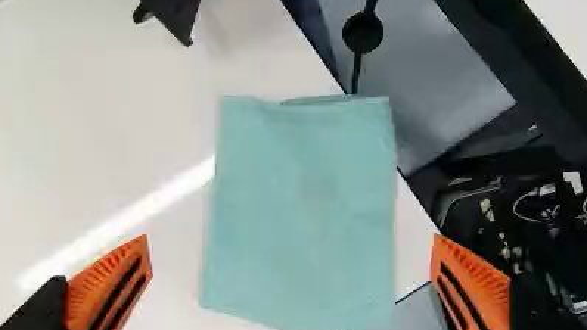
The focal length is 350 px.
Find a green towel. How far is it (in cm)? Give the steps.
Pixel: (298, 243)
Opposite edges: (209, 213), (392, 216)
Size in the image = √((392 − 209)² + (216 − 213)²) = 183 px
Actual size ≈ 19.4 cm
Depth = focal length × actual size ÷ size in the image = 350 × 19.4 ÷ 183 = 37.1 cm
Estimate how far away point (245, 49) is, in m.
0.396
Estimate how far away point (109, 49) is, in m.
0.410
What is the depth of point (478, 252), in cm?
96.0
